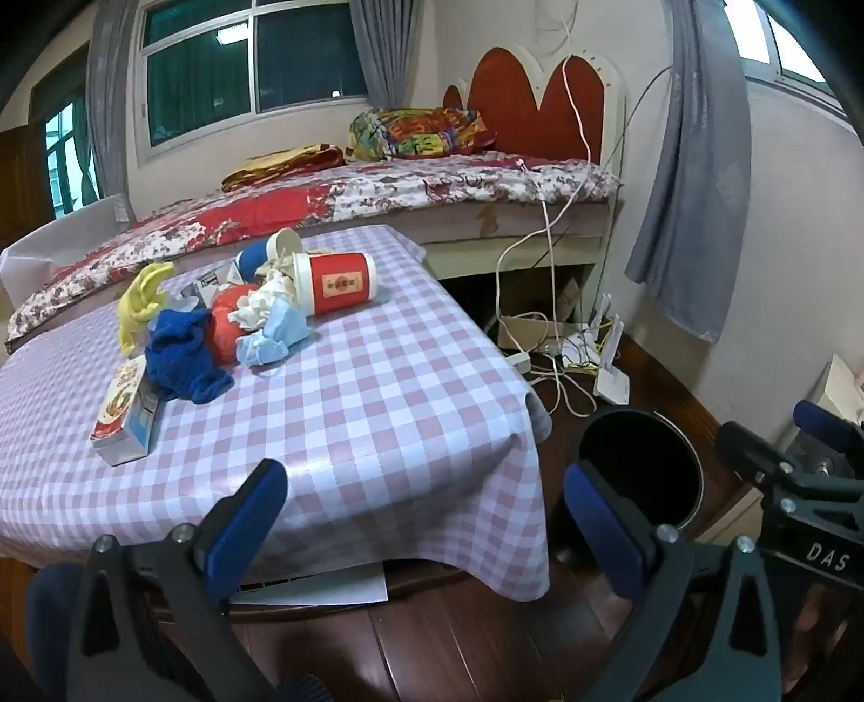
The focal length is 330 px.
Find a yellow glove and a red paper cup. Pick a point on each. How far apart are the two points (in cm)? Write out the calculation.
Yellow glove: at (142, 303), depth ≈ 25.8 cm
Red paper cup: at (328, 281), depth ≈ 29.9 cm
Gap across the image ≈ 21.5 cm
Depth gap = 29.9 − 25.8 = 4.1 cm
Straight-line distance = √(gap across the image² + depth gap²) = √(21.5² + 4.1²) = 21.9 cm
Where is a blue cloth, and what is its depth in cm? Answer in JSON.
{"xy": [181, 369], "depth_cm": 22.4}
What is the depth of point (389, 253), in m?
0.465
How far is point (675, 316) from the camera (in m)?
0.558
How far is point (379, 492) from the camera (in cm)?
20.2
